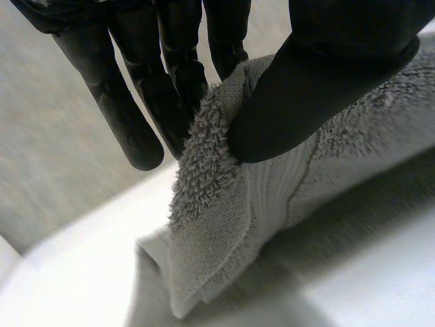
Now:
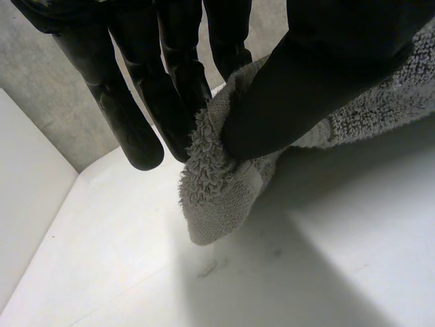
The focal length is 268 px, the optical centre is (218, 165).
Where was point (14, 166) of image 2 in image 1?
out of view
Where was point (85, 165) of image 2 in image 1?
[30, 243]
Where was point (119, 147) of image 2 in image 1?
[72, 224]
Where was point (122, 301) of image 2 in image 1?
out of view
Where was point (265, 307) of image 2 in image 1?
out of view
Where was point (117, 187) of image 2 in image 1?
[53, 292]
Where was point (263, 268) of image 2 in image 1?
out of view
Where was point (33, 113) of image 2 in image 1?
out of view
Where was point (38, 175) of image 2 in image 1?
out of view
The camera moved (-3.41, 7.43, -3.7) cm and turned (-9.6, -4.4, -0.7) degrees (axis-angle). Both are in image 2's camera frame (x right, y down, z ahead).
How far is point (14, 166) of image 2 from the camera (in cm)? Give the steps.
In image 1: out of view, so can't triangulate
Depth by eye: about 48.4 cm
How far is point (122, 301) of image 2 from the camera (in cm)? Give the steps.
In image 1: out of view, so can't triangulate
Depth by eye: about 21.8 cm
